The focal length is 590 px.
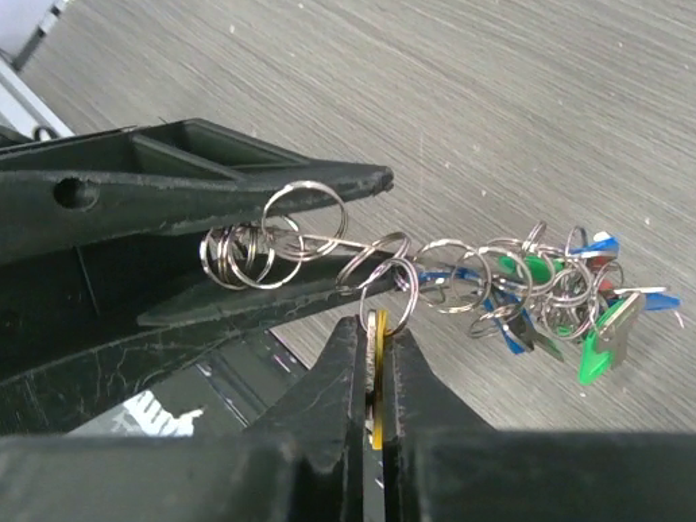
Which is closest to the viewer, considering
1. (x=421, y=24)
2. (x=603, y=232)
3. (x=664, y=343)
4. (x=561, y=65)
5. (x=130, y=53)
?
(x=664, y=343)

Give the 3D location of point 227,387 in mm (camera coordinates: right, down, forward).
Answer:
(-89, 95, 443)

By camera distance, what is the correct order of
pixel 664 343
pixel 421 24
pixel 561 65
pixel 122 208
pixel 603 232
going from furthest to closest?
pixel 421 24 → pixel 561 65 → pixel 603 232 → pixel 664 343 → pixel 122 208

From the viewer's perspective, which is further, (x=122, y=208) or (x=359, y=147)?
(x=359, y=147)

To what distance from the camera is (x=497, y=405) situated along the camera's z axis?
0.356 m

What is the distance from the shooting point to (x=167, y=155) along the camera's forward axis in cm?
17.4

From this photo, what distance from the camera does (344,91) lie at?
45.6 centimetres

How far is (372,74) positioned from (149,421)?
0.320 m

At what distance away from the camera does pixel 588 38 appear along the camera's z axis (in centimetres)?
37.9

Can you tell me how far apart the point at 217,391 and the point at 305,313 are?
305mm

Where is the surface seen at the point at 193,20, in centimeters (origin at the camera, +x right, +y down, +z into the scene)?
(-14.1, -22.1, 54.7)

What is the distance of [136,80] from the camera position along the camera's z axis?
1.842 feet

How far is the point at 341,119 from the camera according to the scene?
17.79 inches

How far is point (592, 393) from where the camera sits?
0.333 m

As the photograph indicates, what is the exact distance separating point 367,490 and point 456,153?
0.325 metres

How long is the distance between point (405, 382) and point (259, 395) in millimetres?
348

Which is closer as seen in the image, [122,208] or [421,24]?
[122,208]

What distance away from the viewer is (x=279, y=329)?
43.5 centimetres

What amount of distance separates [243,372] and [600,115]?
0.308m

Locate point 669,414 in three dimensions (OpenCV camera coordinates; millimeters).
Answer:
(180, 86, 313)

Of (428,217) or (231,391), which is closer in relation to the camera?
(428,217)

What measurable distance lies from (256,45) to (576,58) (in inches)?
10.52

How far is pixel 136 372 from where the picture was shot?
15.7 centimetres
